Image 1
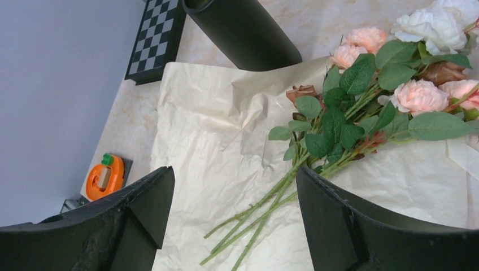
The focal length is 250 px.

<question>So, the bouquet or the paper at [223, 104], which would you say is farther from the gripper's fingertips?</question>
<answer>The paper.</answer>
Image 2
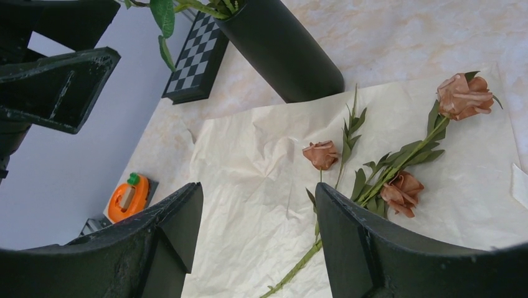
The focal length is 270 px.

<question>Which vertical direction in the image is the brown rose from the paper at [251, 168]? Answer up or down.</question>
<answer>Up.</answer>
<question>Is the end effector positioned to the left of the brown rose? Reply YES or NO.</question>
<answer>YES.</answer>
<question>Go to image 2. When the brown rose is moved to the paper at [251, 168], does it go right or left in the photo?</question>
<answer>Left.</answer>
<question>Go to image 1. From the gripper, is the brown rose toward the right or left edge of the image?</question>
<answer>Right.</answer>
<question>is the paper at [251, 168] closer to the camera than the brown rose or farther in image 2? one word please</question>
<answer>Farther.</answer>
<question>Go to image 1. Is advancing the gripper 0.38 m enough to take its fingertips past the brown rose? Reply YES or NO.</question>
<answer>YES.</answer>
